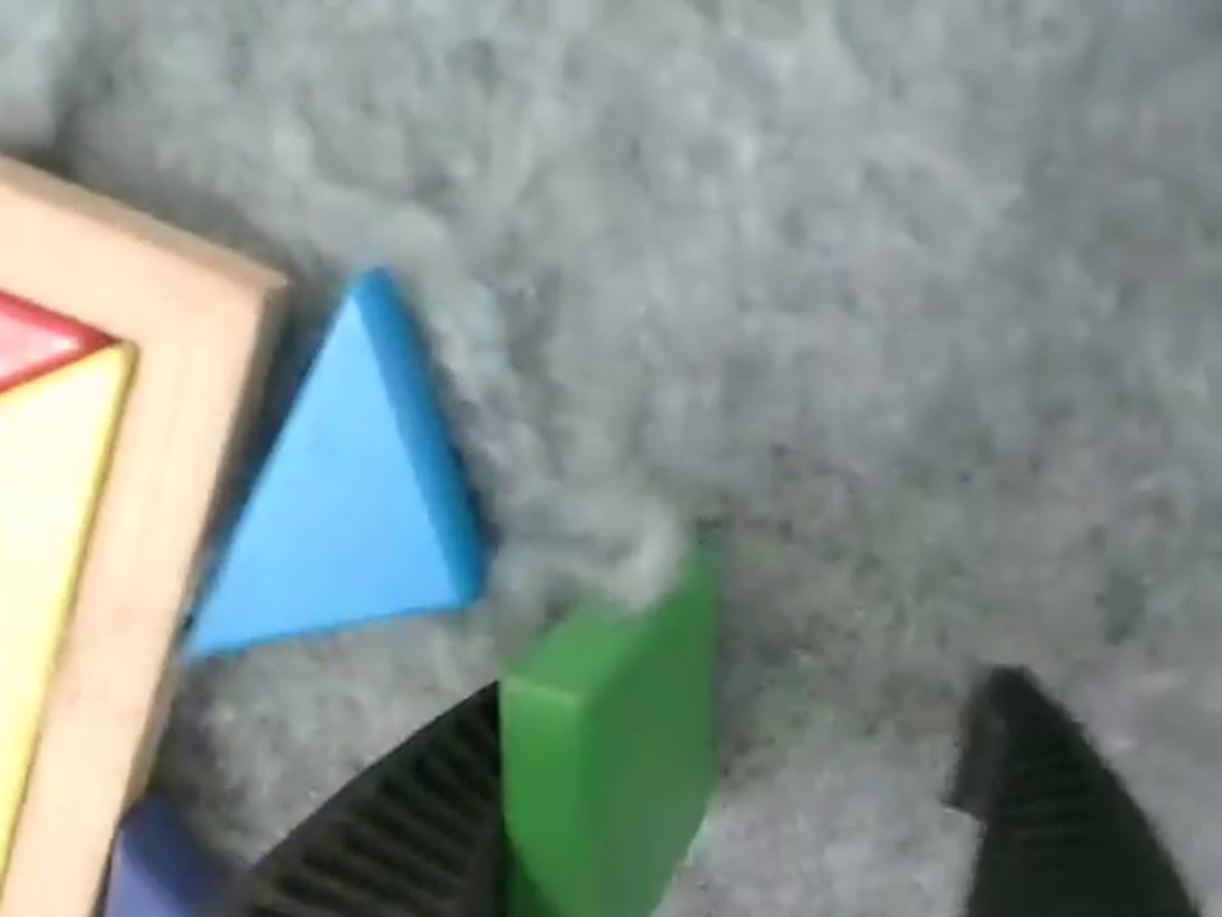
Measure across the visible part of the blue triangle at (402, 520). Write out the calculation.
True size ~ 2.3 cm
Endpoints: (270, 457), (482, 559)
Size in the image = sqrt((482 - 270)**2 + (559 - 457)**2) = 235 px
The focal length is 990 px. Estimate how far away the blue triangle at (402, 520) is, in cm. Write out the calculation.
Depth = focal length * true size / size in the image = 990 * 2.3 / 235 = 9.7 cm
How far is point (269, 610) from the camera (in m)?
0.103
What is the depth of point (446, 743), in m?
0.103
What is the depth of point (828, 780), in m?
0.122
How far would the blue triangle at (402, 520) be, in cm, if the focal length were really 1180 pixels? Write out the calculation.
Depth = focal length * true size / size in the image = 1180 * 2.3 / 235 = 11.5 cm
